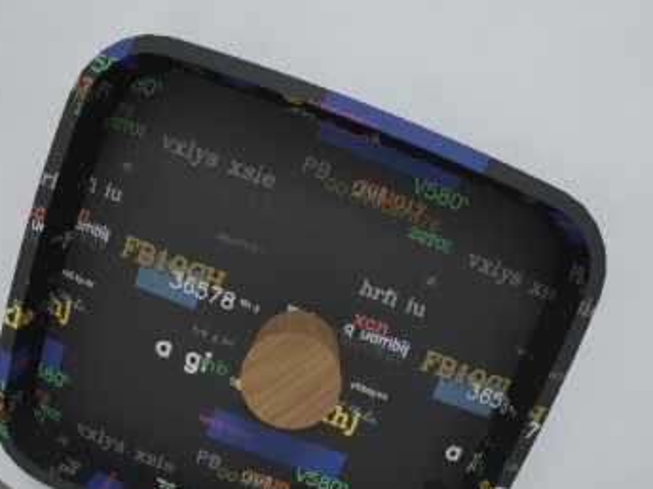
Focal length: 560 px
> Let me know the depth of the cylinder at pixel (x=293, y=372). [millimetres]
202
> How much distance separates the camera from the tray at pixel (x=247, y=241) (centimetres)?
24.2
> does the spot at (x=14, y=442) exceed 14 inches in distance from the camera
No
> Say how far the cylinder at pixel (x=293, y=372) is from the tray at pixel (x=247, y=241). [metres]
0.067
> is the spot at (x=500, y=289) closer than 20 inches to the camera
Yes
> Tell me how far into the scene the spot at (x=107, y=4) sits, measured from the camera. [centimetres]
23.7
